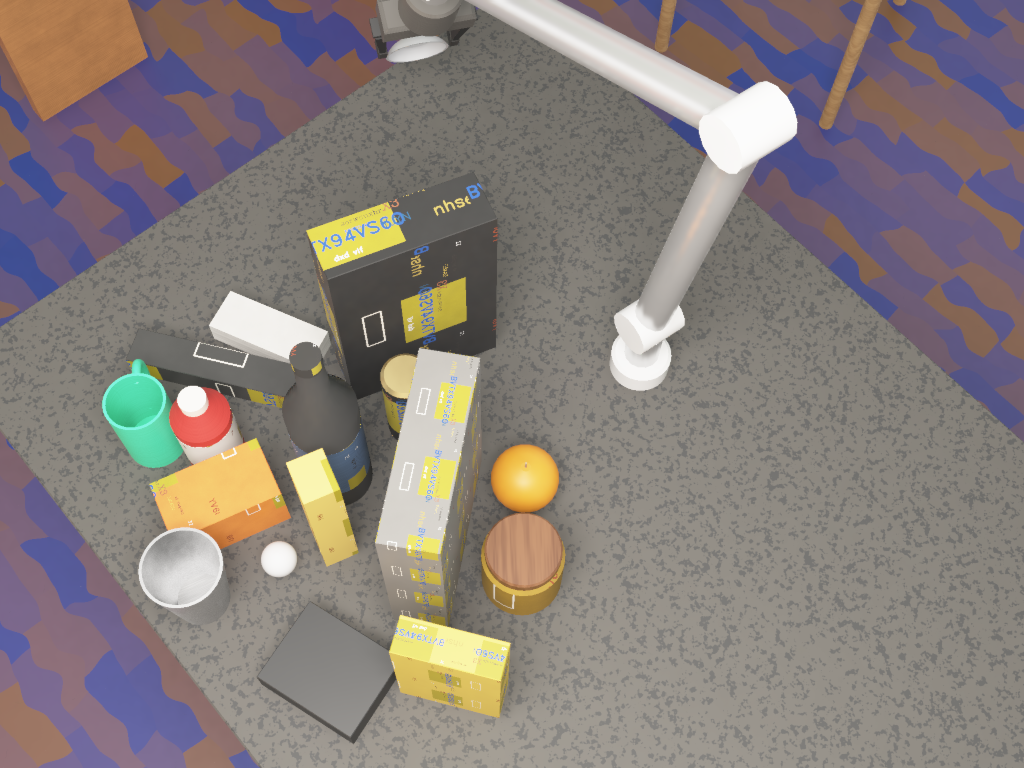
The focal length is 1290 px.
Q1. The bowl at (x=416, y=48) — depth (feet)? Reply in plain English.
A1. 5.3 feet, roughly.

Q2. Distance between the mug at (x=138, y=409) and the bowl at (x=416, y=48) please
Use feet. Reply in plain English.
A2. It's about 1.8 feet.

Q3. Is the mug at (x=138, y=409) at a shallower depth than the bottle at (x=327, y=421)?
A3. No.

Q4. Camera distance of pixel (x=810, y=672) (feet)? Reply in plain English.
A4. Around 4.5 feet.

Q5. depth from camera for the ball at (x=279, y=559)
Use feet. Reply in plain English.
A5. I'd estimate 4.5 feet.

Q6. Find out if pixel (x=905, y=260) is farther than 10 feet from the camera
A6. No.

